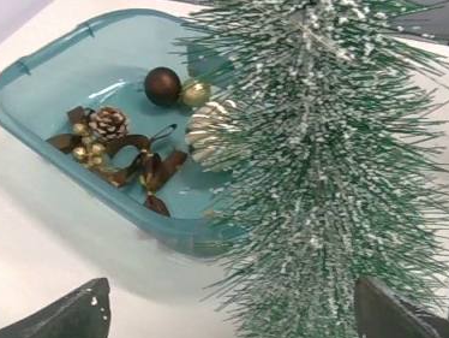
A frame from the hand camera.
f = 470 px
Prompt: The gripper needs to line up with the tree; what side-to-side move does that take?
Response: 4.1 centimetres to the right

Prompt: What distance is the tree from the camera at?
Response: approximately 18.7 centimetres

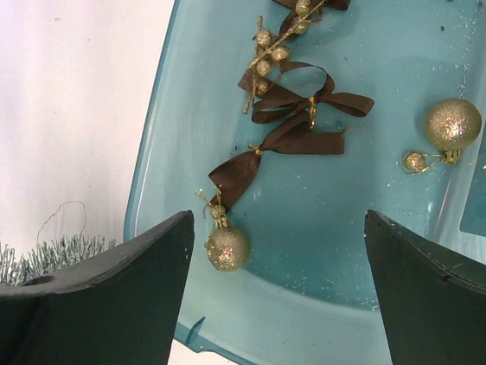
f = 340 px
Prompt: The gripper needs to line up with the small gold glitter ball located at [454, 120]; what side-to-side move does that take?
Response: 12.7 centimetres to the right

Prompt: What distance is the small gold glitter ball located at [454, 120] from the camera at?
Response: approximately 24.4 centimetres

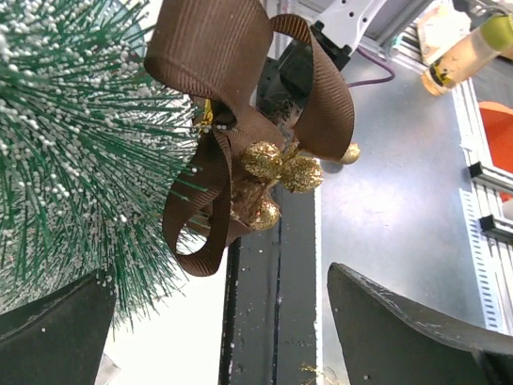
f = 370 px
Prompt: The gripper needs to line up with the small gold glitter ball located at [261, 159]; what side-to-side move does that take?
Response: 1.5 centimetres to the right

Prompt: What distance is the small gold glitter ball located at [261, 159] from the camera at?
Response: approximately 13.9 centimetres

